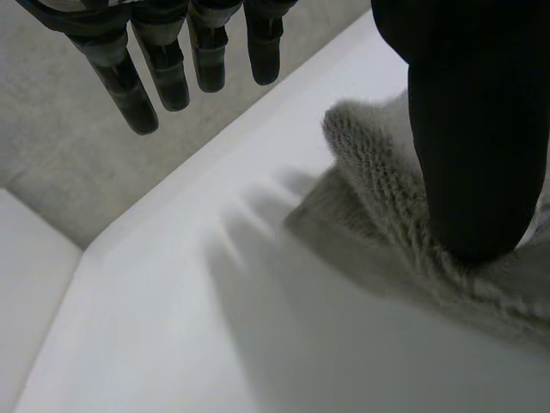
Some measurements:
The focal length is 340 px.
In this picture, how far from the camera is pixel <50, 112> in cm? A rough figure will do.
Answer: Approximately 48 cm.
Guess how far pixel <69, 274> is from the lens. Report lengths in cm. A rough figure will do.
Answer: Maybe 45 cm.
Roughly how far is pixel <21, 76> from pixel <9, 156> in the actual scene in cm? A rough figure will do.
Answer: 11 cm or so.
